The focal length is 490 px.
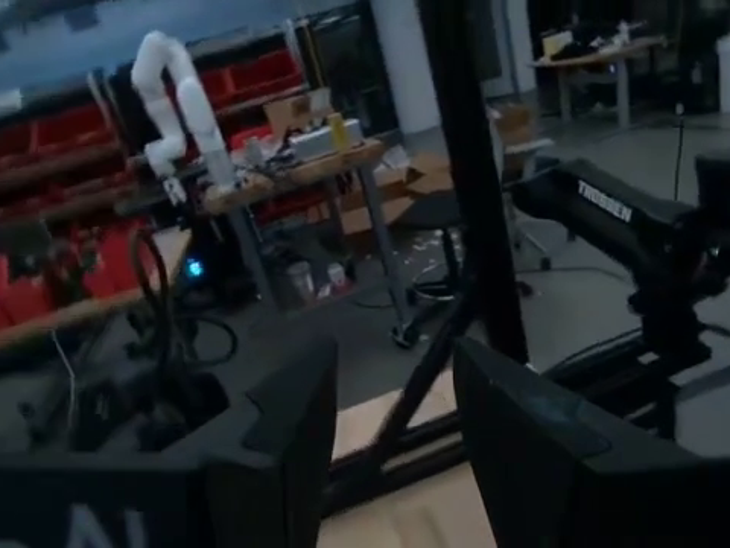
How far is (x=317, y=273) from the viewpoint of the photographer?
253.1 cm

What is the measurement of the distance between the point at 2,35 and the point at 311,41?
2.54 m

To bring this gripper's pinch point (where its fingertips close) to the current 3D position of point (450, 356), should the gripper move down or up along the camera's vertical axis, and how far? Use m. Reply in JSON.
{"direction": "down", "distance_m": 0.080}

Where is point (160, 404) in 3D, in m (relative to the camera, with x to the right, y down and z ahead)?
(-0.172, 0.109, 0.409)

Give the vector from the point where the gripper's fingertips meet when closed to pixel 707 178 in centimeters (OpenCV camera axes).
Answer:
(34.9, -11.9, 40.4)

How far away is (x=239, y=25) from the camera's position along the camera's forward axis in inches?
172.27

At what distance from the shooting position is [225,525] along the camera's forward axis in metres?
0.04

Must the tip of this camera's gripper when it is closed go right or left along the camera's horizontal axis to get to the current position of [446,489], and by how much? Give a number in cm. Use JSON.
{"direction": "right", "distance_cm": 8.8}

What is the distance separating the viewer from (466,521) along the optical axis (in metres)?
0.54

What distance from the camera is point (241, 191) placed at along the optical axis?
205.5 centimetres

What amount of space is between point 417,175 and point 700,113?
2.60 meters

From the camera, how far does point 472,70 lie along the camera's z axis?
0.44m

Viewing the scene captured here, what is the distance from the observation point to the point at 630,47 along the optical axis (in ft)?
13.23

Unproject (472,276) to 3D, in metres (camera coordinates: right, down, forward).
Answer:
(0.117, 0.003, 0.543)

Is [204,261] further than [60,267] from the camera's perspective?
Yes

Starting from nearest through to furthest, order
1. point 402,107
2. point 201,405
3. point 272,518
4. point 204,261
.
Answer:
point 272,518 → point 201,405 → point 204,261 → point 402,107

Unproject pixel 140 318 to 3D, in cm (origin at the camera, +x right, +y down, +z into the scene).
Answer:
(-34.7, 6.9, 75.4)

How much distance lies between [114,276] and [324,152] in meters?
1.03

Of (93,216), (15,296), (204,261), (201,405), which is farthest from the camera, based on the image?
(93,216)

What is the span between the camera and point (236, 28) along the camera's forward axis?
14.358ft

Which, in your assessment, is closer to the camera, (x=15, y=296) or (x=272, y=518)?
(x=272, y=518)

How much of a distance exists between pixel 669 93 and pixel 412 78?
7.234ft

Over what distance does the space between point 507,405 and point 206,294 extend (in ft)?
9.99

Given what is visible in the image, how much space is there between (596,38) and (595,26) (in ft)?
0.68

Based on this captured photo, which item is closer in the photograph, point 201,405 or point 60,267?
point 201,405

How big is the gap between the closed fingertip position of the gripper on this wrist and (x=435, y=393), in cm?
64.9

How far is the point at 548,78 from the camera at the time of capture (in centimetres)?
475.9
